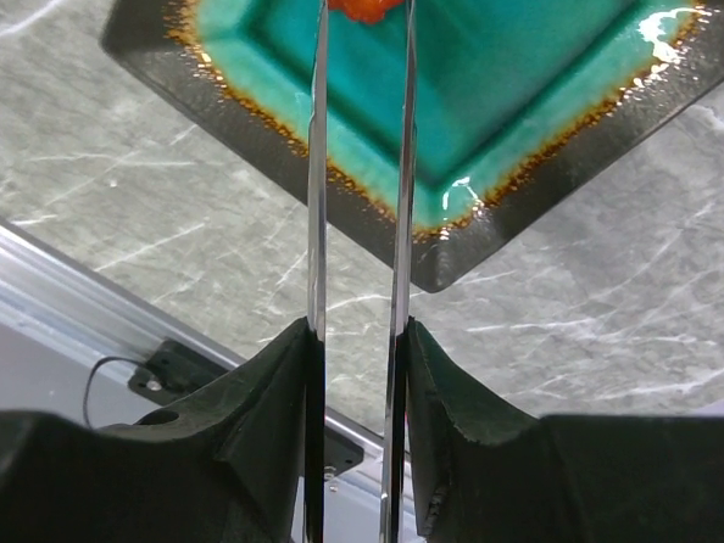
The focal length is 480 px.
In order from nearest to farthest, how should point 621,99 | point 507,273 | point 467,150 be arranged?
point 621,99
point 467,150
point 507,273

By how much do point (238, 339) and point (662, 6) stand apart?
310 mm

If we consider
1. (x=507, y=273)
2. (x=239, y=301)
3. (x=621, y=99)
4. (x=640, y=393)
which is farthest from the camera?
(x=640, y=393)

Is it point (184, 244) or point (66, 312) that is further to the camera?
point (66, 312)

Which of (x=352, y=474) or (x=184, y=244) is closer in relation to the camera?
(x=184, y=244)

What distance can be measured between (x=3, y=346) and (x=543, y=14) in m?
0.430

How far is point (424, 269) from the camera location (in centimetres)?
26.9

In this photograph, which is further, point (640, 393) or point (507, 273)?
point (640, 393)

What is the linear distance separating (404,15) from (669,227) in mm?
189

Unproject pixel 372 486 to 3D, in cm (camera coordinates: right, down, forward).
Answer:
(1.0, 21.0, 46.6)

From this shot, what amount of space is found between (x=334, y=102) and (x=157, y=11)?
0.272 feet

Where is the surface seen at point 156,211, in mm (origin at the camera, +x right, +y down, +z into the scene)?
(-123, -36, 289)

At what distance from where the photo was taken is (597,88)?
20.8 centimetres

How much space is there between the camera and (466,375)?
98 mm

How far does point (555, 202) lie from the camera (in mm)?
231

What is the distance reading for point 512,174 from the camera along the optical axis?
0.235m

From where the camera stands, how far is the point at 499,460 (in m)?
0.035

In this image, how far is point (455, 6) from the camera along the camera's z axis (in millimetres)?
199

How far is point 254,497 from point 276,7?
0.200 metres

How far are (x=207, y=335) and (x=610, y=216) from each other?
0.278 metres

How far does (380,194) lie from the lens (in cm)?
25.1

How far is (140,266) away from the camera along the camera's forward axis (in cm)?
31.7

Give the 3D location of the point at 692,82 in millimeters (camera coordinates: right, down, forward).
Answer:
(138, -79, 194)
